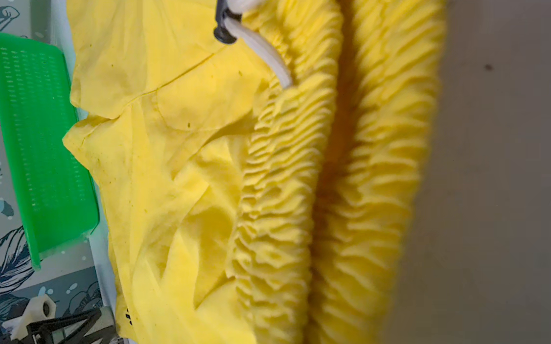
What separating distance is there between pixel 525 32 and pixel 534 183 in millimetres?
32

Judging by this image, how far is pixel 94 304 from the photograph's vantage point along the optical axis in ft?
2.462

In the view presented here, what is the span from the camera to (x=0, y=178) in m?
0.725

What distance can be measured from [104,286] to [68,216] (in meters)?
0.201

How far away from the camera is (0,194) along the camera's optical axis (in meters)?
0.718

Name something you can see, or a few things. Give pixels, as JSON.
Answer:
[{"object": "ruched elastic waistband", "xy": [329, 197]}]

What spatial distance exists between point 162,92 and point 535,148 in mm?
197

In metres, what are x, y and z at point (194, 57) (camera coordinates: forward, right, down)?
(0.172, -0.041, -0.054)

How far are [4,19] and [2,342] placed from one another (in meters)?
0.591

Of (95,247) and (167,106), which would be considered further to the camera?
(95,247)

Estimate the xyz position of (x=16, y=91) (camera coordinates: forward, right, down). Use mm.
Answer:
(517, -390, -113)

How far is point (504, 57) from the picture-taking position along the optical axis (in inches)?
2.96

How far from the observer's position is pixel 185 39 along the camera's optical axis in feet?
0.560

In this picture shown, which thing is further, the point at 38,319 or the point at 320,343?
the point at 38,319

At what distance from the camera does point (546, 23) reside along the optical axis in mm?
69

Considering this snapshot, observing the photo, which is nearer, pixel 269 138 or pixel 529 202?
pixel 529 202

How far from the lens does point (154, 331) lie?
1.010ft

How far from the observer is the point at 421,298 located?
0.339ft
